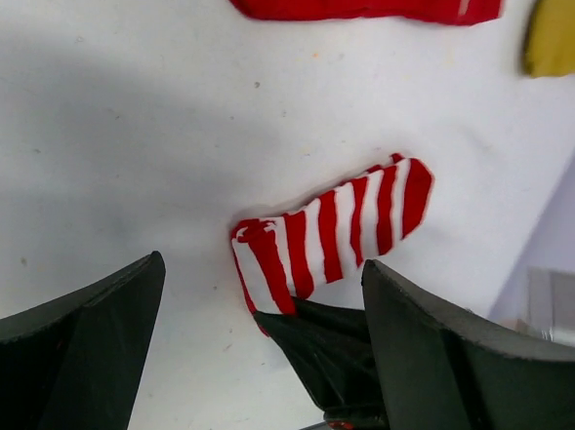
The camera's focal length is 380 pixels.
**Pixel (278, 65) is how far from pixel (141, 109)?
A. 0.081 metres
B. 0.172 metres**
A.

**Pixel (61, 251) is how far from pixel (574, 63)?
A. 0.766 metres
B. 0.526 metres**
B.

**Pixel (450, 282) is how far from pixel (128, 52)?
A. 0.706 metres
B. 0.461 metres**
B.

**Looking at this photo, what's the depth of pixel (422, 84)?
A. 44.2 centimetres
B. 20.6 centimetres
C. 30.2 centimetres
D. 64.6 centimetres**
C.

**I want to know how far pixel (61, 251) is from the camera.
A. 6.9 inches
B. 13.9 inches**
A.

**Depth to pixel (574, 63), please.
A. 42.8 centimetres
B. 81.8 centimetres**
A.

